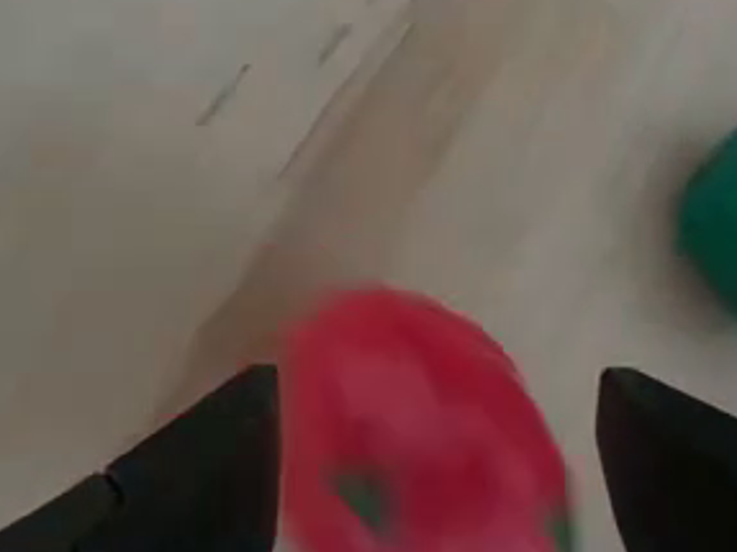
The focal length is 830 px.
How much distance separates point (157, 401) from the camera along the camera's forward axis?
147mm

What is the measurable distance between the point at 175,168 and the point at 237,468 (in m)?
0.08

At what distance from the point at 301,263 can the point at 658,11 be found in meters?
0.10

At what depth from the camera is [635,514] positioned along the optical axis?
0.10m

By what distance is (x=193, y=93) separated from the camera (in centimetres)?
14.4

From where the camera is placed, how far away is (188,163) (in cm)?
14.5

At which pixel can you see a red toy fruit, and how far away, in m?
(422, 496), 0.118 m

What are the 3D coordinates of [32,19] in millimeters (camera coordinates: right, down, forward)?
(-55, -42, 134)

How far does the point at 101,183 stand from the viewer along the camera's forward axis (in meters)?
0.14

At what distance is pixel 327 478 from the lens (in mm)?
122

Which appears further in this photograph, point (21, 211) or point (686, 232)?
point (686, 232)

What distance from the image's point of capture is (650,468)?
0.09 metres

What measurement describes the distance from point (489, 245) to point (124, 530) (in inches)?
4.59

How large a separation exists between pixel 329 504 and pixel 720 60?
0.444ft

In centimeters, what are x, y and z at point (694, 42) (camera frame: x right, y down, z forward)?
(7.2, -5.2, 18.4)

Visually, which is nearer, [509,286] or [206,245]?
[206,245]

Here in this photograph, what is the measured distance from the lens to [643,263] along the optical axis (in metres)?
0.18

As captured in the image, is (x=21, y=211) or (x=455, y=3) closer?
(x=21, y=211)
